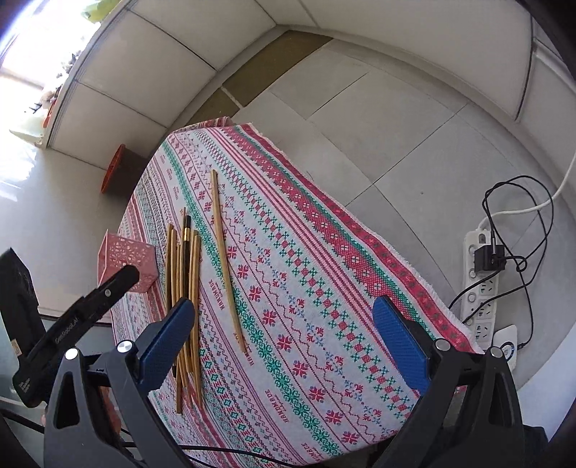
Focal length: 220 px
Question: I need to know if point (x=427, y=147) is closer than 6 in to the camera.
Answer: No

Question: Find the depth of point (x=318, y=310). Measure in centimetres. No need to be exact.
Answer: About 18 cm

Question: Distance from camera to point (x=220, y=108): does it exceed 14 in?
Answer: Yes

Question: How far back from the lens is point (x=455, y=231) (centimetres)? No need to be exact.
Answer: About 33 cm

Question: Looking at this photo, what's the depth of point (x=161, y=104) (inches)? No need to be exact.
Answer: About 33 in

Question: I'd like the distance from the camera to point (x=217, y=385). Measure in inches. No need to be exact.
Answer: About 9 in

